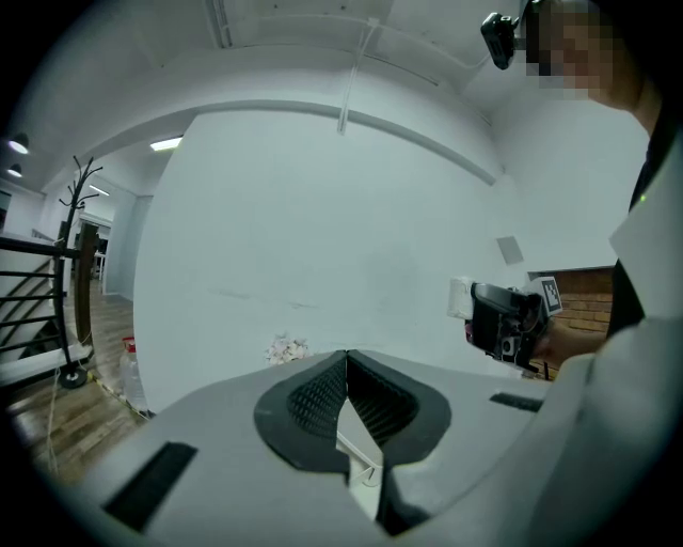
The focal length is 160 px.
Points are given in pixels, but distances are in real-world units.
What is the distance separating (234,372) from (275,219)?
2.450 ft

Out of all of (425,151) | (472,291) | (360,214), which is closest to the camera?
(472,291)

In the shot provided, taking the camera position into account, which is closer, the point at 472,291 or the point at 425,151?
the point at 472,291

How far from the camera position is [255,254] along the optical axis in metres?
0.657

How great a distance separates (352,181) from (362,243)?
1.081 ft

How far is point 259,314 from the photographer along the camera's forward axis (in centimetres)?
64.5

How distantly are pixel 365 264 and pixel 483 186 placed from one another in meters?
1.221

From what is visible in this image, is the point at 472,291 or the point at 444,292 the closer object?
the point at 472,291

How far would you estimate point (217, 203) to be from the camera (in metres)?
0.635

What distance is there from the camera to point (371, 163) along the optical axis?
78.0cm

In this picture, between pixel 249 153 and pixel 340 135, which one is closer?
pixel 249 153

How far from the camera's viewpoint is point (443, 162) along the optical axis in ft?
2.885

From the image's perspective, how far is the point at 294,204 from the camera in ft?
2.291

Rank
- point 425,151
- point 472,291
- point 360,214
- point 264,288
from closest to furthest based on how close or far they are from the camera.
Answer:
point 472,291 < point 264,288 < point 360,214 < point 425,151

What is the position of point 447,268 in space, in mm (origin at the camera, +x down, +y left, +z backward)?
(-19, -592, -818)

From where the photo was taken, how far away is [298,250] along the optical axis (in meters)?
0.690

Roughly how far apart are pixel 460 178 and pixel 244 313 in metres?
1.538

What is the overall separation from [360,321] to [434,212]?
737 millimetres

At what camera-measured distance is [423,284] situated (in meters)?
0.783

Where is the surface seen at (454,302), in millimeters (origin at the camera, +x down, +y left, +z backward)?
(46, -167, -212)

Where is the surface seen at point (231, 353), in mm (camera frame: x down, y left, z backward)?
(374, 514, -609)

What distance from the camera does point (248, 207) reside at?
2.170ft

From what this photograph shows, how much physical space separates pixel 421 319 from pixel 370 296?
0.310 m
